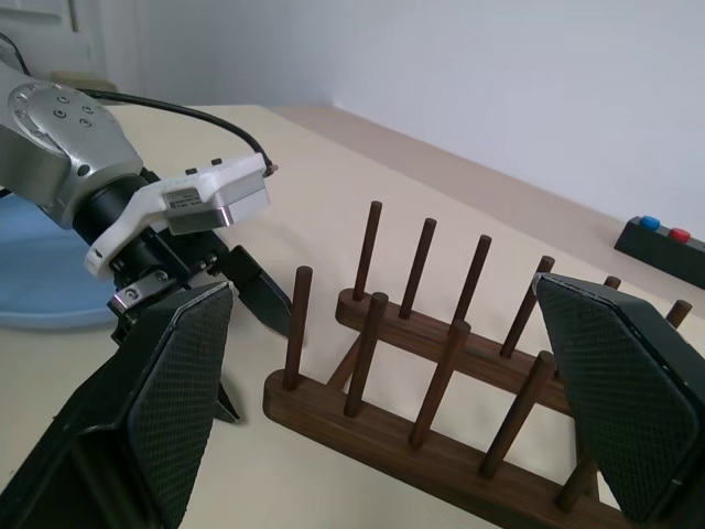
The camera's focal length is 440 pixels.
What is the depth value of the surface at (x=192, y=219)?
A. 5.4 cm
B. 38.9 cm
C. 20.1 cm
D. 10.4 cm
C. 20.1 cm

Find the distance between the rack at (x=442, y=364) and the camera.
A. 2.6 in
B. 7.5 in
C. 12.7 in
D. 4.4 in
B. 7.5 in

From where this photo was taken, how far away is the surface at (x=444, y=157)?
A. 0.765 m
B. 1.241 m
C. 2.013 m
A. 0.765 m

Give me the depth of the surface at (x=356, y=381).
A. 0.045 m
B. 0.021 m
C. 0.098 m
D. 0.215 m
D. 0.215 m

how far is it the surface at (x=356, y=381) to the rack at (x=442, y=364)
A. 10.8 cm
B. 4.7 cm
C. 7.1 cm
B. 4.7 cm

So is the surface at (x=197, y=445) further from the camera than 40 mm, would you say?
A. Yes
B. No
A. Yes

